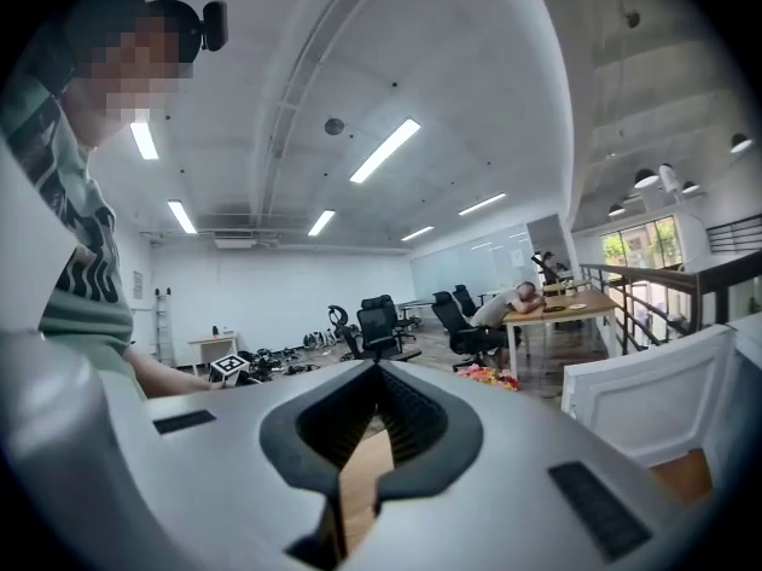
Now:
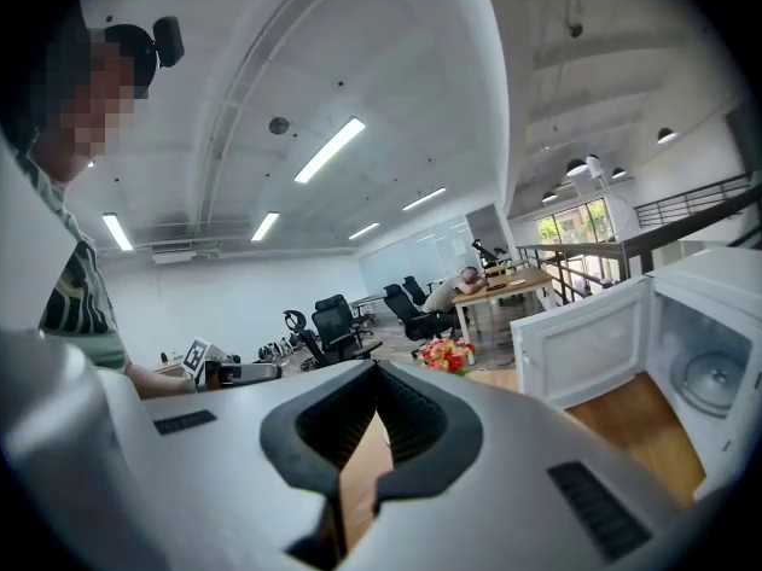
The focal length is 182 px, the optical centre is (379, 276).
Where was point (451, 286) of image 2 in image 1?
[504, 301]
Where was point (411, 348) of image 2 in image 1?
[453, 361]
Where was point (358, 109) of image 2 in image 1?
[412, 110]
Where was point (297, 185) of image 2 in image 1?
[353, 184]
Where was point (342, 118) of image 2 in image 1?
[397, 119]
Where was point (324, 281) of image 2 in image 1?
[374, 280]
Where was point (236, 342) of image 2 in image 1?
[284, 327]
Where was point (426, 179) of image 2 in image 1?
[484, 183]
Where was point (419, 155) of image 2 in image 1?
[478, 157]
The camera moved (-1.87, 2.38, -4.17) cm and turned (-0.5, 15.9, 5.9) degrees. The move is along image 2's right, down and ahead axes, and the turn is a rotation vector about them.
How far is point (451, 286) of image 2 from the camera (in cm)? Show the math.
In image 1: (504, 301)
Lens distortion: too large to triangulate
Depth ≈ 208.9 cm
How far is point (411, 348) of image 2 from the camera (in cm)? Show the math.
In image 1: (453, 361)
Lens distortion: too large to triangulate
Depth ≈ 274.7 cm
